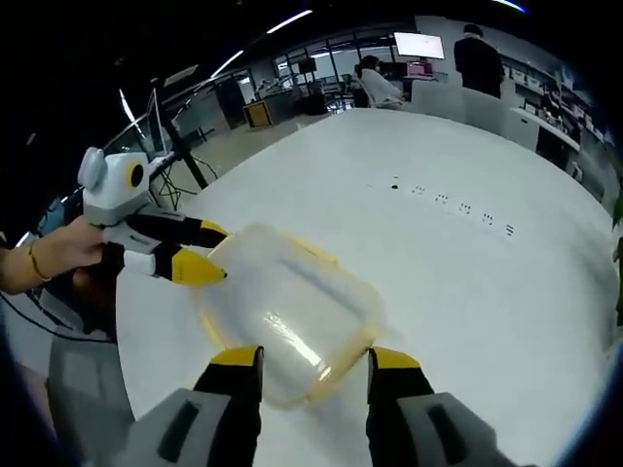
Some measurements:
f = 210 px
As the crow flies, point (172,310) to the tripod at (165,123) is 64.7 centimeters.
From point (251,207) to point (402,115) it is 71.4 centimeters.
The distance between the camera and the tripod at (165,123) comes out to 46.8 centimeters.
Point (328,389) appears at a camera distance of 15.1 centimeters.
